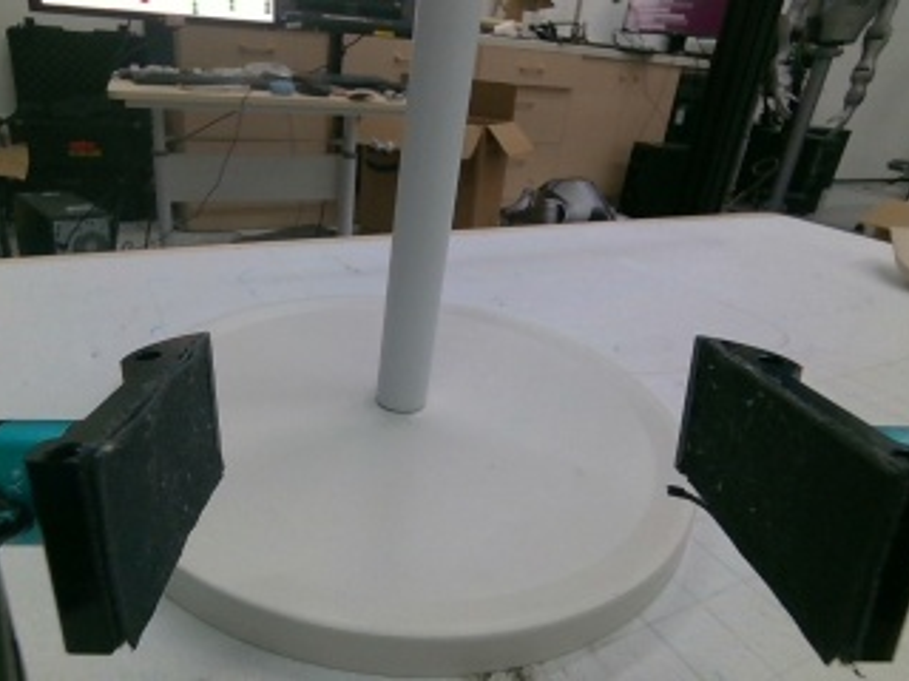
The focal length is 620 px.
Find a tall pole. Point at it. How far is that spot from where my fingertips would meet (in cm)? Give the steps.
Where the fingertips would meet: at (445, 374), depth ≈ 11.2 cm
Tall pole: at (404, 327), depth ≈ 21.3 cm
Ahead = object depth - fingertip depth = 21.3 - 11.2 = 10.1 cm
Right of the fingertips ≈ -0.5 cm
Down from the fingertips ≈ -1.0 cm
Distance = sqrt(ahead^2 + right^2 + down^2) = sqrt(10.1^2 + (-0.5)^2 + (-1.0)^2) = 10.2 cm
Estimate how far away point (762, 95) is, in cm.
350.1
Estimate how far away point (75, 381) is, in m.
0.251
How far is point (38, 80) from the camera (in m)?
2.627
